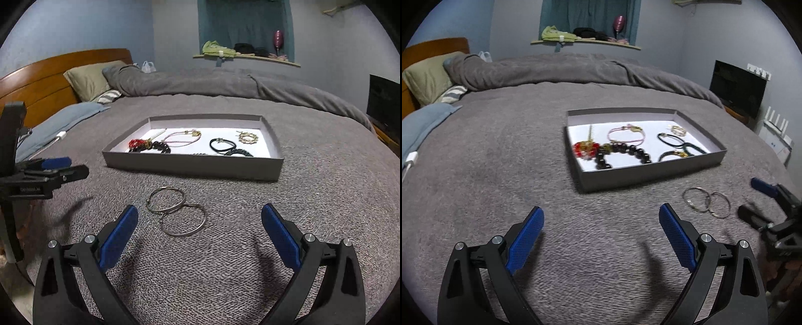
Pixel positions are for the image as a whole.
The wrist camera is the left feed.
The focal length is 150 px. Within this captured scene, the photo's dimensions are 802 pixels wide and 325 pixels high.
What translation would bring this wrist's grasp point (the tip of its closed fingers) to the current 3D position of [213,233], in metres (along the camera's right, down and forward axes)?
(0.013, 0.029, 0.005)

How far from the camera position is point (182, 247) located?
122 millimetres

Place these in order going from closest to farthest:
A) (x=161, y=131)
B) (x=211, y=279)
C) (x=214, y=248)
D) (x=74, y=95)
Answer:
(x=211, y=279) → (x=214, y=248) → (x=161, y=131) → (x=74, y=95)

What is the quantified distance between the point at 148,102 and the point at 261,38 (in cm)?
266.0

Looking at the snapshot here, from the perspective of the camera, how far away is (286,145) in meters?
0.276

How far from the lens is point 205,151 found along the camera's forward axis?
0.274 m

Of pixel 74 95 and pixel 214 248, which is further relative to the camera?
pixel 74 95

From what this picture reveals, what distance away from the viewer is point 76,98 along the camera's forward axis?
0.854 meters

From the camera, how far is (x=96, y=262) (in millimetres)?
49

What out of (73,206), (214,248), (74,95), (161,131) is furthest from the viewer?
(74,95)

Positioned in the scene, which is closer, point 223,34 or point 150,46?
point 150,46

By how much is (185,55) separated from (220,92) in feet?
5.940

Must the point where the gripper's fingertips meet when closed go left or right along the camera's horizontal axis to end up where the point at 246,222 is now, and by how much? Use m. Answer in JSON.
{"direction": "right", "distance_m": 0.047}

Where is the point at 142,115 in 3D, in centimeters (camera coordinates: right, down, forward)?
(-20.3, -17.6, 52.0)

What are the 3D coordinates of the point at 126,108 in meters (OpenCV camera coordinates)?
(-0.349, -0.268, 0.661)

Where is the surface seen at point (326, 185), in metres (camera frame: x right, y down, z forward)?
(0.185, 0.032, 0.164)

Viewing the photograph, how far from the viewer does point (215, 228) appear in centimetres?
13.9

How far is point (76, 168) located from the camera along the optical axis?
0.145m

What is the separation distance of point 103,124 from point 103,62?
115.7cm

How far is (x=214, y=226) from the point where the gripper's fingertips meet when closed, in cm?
3.1

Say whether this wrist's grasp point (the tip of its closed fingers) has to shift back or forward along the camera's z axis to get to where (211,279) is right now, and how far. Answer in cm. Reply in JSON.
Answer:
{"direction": "back", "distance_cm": 3.4}

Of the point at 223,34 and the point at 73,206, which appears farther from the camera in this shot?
the point at 223,34

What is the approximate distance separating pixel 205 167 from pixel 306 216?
14.1 cm

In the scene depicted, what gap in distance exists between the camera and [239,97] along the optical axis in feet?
2.331

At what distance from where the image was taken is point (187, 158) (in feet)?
0.666

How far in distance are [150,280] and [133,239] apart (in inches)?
1.81

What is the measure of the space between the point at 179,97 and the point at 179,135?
1.545ft
